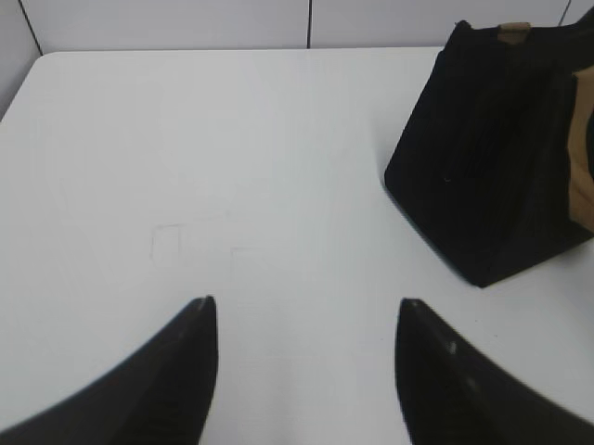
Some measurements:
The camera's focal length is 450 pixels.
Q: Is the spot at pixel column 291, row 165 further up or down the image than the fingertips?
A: Up
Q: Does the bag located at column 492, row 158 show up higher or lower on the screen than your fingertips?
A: Higher
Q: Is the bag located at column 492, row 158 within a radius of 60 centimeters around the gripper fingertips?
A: Yes
